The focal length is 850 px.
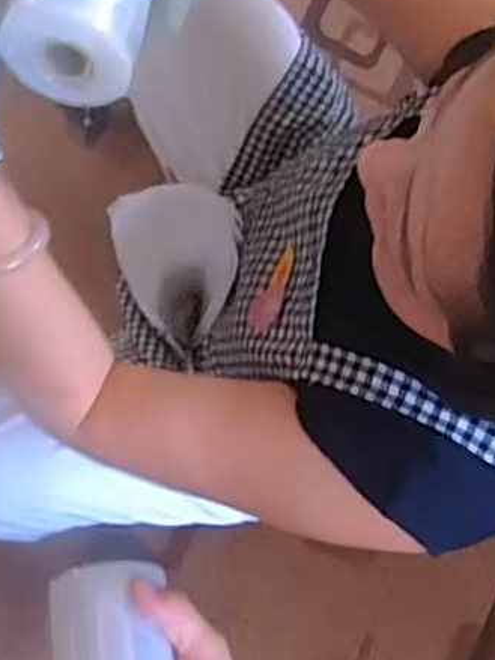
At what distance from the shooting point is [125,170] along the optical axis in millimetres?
1187

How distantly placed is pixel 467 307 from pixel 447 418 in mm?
215

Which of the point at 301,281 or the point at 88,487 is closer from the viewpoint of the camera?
the point at 301,281

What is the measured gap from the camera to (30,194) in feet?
3.717

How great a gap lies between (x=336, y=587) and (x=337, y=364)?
81.3 cm

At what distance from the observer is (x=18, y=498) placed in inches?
32.35

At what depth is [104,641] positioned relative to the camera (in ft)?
1.306

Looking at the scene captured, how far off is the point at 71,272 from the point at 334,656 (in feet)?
2.263

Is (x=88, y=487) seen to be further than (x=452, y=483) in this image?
Yes

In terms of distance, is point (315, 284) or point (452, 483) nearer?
point (452, 483)

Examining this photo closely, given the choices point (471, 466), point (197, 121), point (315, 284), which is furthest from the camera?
point (197, 121)

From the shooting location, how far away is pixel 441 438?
0.530 metres

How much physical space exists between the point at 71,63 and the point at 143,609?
32.0 centimetres

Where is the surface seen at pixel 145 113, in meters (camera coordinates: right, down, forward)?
(-0.123, -0.261, 1.054)

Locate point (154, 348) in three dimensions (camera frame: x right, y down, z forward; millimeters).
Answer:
(-98, 20, 906)

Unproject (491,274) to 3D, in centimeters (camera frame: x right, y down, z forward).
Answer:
(9.0, -2.0, 31.3)

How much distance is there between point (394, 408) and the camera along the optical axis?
1.769ft

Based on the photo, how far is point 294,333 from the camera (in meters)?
0.616

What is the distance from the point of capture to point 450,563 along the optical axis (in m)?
1.318

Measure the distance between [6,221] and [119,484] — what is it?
1.215 ft

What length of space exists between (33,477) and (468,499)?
0.449 m

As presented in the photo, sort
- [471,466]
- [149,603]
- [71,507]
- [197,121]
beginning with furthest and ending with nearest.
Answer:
[197,121] → [71,507] → [471,466] → [149,603]

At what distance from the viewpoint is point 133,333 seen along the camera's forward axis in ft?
3.001
